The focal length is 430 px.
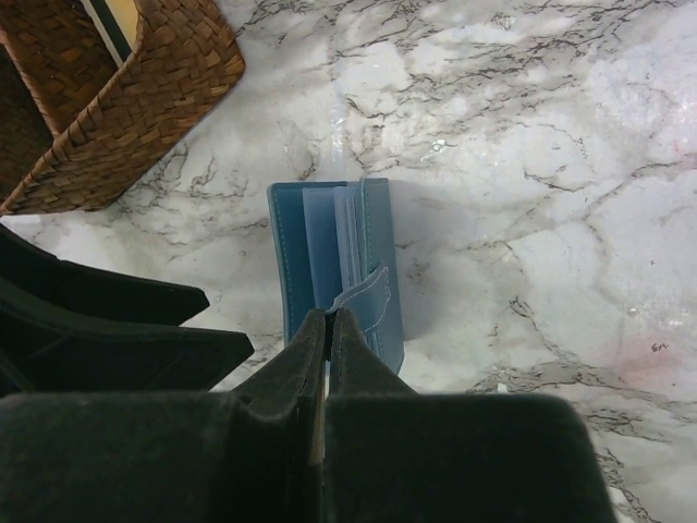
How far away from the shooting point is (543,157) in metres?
0.222

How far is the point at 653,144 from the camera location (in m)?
0.203

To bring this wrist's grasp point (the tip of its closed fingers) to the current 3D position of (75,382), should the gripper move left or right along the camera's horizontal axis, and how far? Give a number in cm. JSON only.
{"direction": "left", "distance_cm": 10.0}

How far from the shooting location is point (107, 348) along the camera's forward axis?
0.545 feet

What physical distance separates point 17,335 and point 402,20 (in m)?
0.233

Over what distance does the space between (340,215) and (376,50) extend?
0.116 meters

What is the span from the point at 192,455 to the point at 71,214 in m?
0.411

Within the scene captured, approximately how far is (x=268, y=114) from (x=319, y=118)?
37 mm

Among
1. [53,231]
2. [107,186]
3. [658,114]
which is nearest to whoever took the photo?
[658,114]

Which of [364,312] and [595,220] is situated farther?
[595,220]

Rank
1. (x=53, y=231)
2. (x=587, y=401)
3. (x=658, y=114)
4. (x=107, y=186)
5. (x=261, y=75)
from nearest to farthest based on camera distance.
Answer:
1. (x=658, y=114)
2. (x=587, y=401)
3. (x=261, y=75)
4. (x=107, y=186)
5. (x=53, y=231)

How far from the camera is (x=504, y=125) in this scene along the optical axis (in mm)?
226

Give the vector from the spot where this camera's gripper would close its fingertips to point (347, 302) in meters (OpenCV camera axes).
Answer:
(0.005, -0.004, 0.020)

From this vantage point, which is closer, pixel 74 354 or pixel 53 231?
pixel 74 354

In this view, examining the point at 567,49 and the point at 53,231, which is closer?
the point at 567,49

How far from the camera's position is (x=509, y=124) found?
226 millimetres

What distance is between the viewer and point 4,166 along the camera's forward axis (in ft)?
1.009

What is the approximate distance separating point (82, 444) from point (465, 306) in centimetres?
23.7

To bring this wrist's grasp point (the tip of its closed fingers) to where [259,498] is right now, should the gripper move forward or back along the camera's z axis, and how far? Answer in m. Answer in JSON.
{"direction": "back", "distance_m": 0.102}

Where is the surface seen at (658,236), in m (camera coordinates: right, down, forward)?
(0.152, -0.013, 0.209)

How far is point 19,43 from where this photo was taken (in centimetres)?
25.0

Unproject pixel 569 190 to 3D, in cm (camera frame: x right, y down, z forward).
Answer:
(11.3, -3.8, 22.0)

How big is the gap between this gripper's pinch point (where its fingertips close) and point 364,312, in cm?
3.4

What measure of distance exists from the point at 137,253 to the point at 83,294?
13.1 centimetres

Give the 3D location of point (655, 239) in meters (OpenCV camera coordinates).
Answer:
(0.151, -0.012, 0.210)

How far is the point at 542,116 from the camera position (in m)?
0.219

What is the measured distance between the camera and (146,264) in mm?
343
